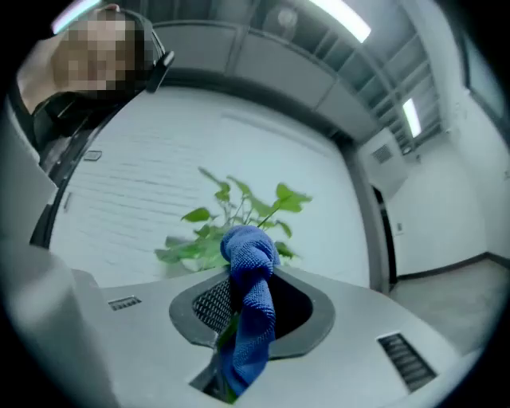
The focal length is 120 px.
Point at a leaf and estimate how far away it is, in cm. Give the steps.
Location: (201, 214)
Endpoints: (181, 217), (209, 213)
Size in the image = √((209 − 181)² + (217 − 213)²) = 28 px
Real size ≈ 12.0 cm
Distance = focal length × real size / size in the image = 120 × 12.0 / 28 = 51.4 cm
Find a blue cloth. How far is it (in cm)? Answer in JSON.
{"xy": [250, 251], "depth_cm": 8.5}
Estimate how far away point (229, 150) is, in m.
1.075
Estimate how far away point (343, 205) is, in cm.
144.9
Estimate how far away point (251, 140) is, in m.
1.220
